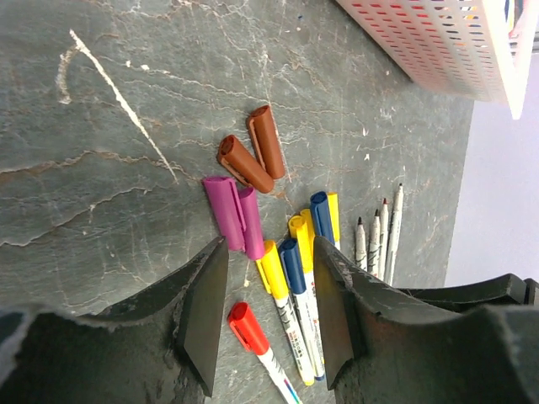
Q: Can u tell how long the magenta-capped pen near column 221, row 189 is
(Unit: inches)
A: 1.7
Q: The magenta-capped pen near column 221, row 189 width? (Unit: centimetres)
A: 1.4
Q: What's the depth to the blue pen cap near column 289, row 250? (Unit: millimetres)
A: 213
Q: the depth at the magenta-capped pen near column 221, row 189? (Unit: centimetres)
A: 15.9
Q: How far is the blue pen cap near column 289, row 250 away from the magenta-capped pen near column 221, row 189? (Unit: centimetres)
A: 7.4
